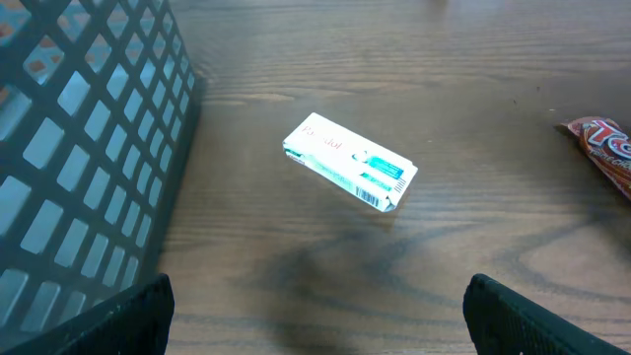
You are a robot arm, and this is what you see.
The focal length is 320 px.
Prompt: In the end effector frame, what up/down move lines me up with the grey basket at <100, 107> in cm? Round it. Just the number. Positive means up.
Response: 2

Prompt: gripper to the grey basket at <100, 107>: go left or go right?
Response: left

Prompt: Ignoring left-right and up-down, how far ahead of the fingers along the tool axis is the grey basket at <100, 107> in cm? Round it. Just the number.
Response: 13

